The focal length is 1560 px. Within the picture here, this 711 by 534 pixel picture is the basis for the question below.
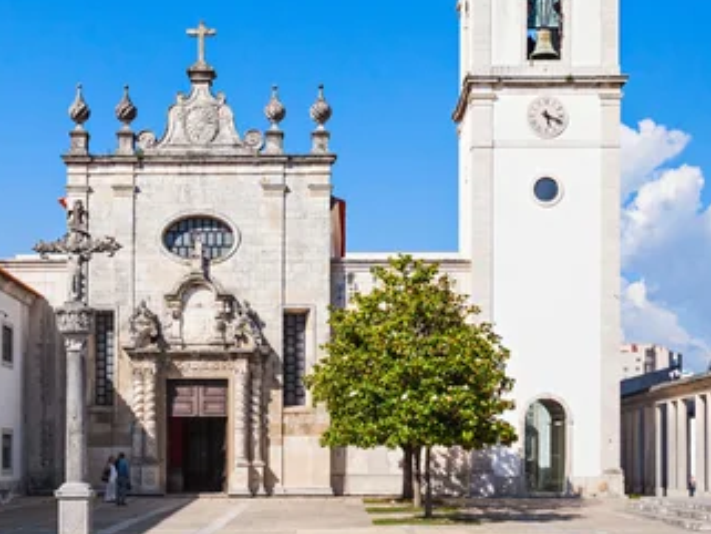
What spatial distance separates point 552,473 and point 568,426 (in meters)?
1.54

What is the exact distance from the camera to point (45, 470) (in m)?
48.4

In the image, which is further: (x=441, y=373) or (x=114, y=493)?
(x=114, y=493)

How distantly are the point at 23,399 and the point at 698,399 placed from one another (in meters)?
20.7

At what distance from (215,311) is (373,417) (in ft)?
39.3

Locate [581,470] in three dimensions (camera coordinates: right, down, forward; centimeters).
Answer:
(649, 585, 4534)

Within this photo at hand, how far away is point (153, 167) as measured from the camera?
47.6 metres

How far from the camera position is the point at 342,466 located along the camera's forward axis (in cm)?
4655

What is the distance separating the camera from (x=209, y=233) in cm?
4759

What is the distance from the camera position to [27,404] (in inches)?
1909

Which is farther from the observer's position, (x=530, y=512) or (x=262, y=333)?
(x=262, y=333)

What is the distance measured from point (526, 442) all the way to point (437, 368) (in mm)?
12062

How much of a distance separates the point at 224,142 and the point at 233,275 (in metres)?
4.09

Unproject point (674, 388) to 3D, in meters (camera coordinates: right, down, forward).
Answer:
(10.12, 3.86, 49.98)

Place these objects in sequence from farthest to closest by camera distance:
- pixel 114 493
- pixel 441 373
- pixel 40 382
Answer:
1. pixel 40 382
2. pixel 114 493
3. pixel 441 373

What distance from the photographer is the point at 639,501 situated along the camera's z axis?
4177cm

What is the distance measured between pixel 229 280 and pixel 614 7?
46.1 ft

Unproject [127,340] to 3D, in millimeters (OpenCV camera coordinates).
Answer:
(-6780, 2170, 46513)

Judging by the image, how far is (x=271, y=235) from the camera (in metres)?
47.2

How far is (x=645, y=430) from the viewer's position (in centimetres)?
5710

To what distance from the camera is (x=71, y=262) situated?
21.6 meters

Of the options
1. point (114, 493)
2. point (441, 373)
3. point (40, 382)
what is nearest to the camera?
point (441, 373)
